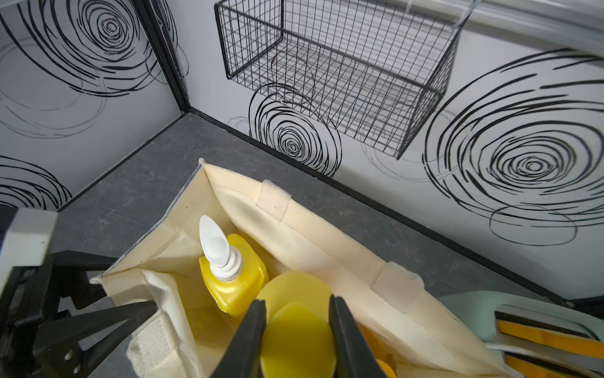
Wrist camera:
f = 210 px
(1) Can you tell how far the spot at (497, 340) is from the camera in cm?
Solution: Approx. 27.9 centimeters
(2) I need to know which of the spot at (485, 359) and the spot at (330, 292) is farther from the camera.
Solution: The spot at (485, 359)
(3) Verify: the spot at (431, 355) has smaller depth from the camera than the spot at (309, 158). True or false?
Solution: True
(4) Which one's further back, the spot at (101, 268) or the spot at (174, 31)?
Solution: The spot at (174, 31)
(5) Estimate the distance that separates the spot at (101, 268) and the spot at (330, 292). (Unit: cm)
Solution: Approx. 26.0 centimeters
